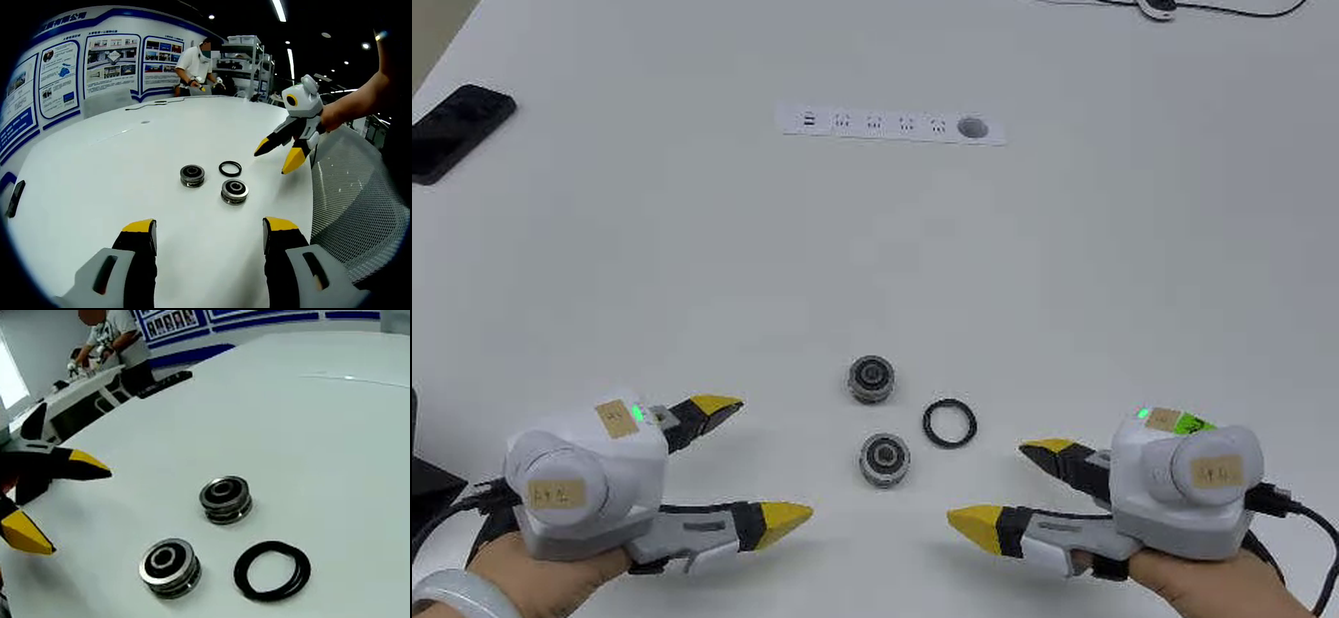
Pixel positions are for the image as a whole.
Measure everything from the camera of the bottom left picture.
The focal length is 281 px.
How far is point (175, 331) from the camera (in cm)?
285.7
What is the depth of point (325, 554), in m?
0.175
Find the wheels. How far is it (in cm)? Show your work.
Position in the image: (169, 565)
Endpoints: (143, 581), (196, 555)
Apparent size = sqrt((196 - 143)^2 + (581 - 555)^2) = 59 px
Actual size ≈ 3.9 cm
Distance = focal length * actual size / apparent size = 281 * 3.9 / 59 = 18.6 cm
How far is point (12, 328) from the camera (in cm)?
273.7
